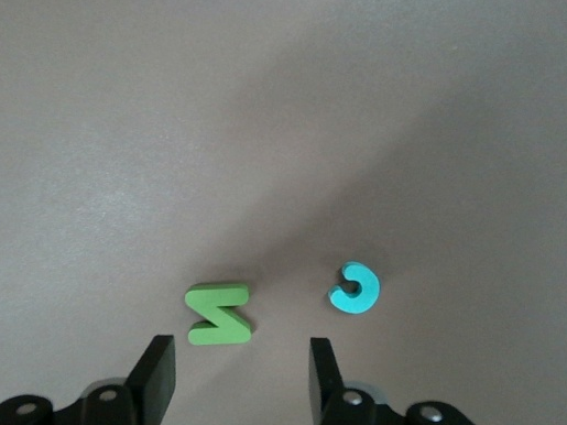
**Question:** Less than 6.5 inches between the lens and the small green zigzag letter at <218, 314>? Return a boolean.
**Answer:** false

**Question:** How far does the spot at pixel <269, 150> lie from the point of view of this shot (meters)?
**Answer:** 0.208 meters

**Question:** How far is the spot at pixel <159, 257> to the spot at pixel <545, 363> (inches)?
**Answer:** 8.4 inches

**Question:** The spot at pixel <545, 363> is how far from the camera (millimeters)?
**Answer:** 235 millimeters

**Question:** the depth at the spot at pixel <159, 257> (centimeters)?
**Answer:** 21.4 centimeters

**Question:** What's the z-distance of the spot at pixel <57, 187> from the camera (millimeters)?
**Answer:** 205 millimeters

